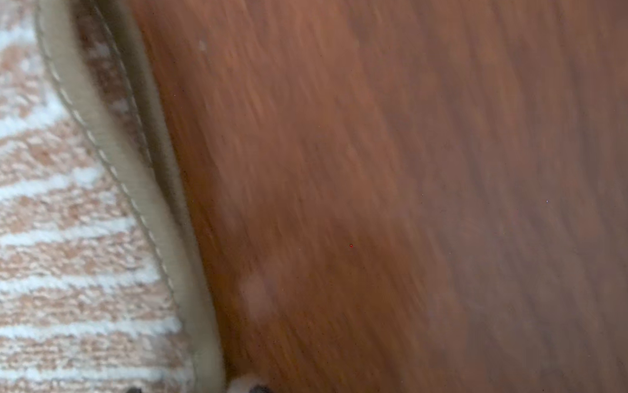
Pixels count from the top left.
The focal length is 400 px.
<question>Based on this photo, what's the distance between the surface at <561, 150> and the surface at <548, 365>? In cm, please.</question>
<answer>4.1 cm</answer>
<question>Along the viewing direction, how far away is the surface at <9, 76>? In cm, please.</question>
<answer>7.1 cm</answer>
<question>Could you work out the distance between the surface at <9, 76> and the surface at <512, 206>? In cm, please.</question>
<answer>10.8 cm</answer>
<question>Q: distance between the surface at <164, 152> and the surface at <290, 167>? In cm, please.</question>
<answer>3.0 cm</answer>
